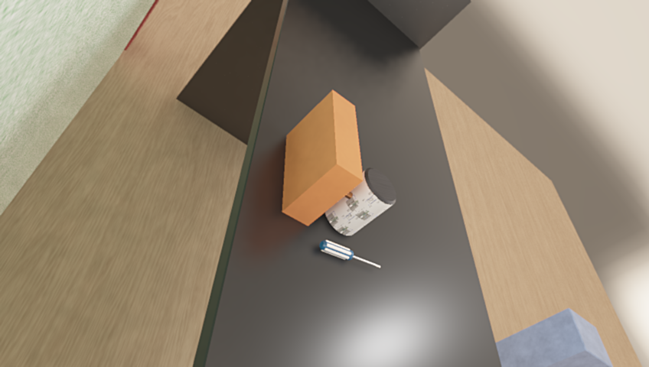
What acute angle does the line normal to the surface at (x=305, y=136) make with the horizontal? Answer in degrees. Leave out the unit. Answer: 0
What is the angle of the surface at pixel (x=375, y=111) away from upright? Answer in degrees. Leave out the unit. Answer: 90
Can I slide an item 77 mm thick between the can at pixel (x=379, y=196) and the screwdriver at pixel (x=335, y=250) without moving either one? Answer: no
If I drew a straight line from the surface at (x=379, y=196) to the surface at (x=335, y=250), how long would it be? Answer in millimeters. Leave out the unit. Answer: 113
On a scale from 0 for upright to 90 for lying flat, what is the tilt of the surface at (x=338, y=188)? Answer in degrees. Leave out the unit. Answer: 0
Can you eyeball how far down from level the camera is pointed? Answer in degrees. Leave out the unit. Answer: 31
